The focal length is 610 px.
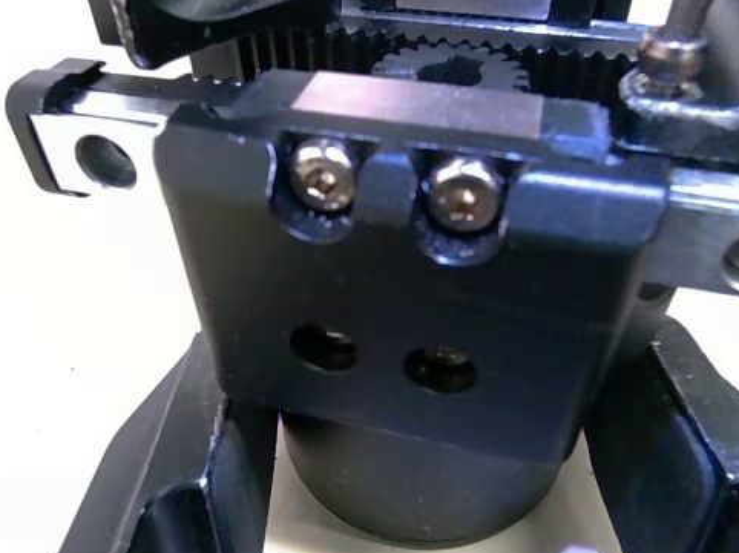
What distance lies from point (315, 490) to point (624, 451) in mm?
45

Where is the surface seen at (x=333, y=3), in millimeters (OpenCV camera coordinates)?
(-4, -31, 67)

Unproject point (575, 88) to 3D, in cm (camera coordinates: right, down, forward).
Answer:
(2.5, -2.3, 7.1)

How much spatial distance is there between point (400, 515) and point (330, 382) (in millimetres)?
35

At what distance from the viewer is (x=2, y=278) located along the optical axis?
12.4 centimetres

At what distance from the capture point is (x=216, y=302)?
0.196 feet

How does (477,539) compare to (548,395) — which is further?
(477,539)

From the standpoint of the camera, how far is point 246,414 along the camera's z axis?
0.254 feet

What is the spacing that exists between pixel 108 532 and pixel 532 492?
0.059 metres

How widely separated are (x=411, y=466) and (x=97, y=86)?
6.2 cm

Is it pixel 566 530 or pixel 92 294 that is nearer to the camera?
pixel 566 530

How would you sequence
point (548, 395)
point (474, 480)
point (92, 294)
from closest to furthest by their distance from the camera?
point (548, 395) < point (474, 480) < point (92, 294)

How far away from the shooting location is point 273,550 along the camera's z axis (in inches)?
3.38

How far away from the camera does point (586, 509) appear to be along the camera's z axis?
90 millimetres

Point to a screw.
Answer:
(670,51)

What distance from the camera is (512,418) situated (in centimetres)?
6.1

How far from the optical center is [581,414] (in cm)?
5.9

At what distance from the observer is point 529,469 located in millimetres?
84
